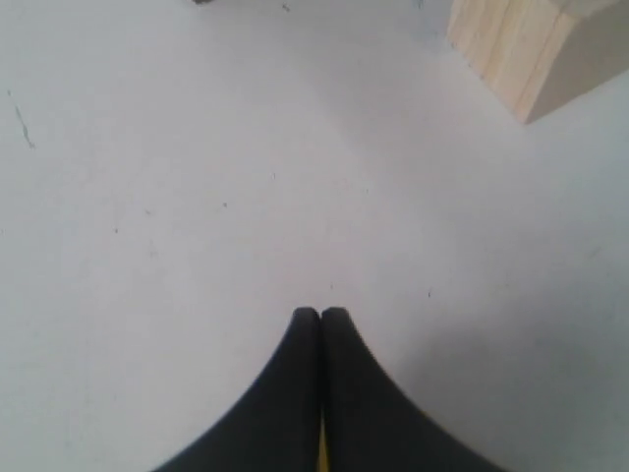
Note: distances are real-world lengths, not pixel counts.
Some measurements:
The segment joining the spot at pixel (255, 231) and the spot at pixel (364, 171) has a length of 56 mm.
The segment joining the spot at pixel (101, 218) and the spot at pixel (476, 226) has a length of 166 mm.
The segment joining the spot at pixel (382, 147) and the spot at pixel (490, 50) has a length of 62 mm.
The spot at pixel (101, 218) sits 223 mm from the camera.
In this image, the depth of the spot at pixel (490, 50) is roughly 213 mm.
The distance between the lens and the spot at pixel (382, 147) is 222 mm.
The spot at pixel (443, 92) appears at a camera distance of 230 mm.
